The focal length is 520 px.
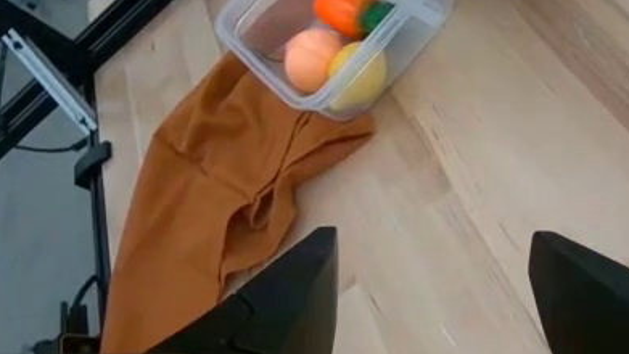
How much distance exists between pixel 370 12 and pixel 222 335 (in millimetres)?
392

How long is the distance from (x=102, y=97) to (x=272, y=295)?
0.676 metres

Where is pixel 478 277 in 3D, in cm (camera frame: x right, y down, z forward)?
(10.3, 6.3, 31.9)

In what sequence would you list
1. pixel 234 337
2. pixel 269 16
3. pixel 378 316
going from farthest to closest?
1. pixel 269 16
2. pixel 378 316
3. pixel 234 337

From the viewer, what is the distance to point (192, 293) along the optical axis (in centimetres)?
45.1

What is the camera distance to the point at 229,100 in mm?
502

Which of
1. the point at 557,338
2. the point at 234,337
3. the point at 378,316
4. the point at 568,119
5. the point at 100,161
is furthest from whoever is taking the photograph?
the point at 100,161

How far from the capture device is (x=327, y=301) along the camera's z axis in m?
0.094

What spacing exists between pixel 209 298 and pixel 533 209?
264 millimetres

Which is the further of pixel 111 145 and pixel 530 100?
pixel 111 145

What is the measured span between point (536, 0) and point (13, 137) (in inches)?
27.52

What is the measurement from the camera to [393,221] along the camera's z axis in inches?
14.60

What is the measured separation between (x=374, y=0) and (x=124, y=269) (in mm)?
320

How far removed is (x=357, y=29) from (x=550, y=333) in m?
0.368

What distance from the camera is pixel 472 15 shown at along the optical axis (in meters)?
0.402

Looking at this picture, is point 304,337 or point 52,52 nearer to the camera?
point 304,337

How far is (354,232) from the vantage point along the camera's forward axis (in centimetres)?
38.7

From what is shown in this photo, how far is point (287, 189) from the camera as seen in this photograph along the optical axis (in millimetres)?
422

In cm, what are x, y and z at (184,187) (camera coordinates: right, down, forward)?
(-11.9, 0.9, 50.6)

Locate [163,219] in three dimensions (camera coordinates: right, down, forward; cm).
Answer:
(-13.6, 3.9, 50.0)

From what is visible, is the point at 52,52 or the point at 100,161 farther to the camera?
the point at 52,52

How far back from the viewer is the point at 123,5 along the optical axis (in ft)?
2.371

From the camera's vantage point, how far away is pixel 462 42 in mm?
397
